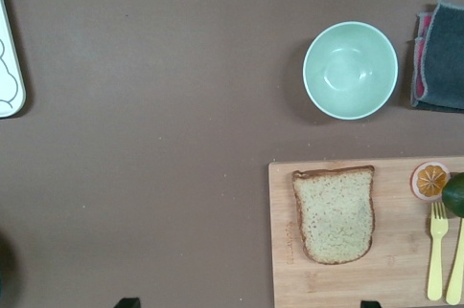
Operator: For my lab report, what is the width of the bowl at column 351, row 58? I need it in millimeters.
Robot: 118 millimeters
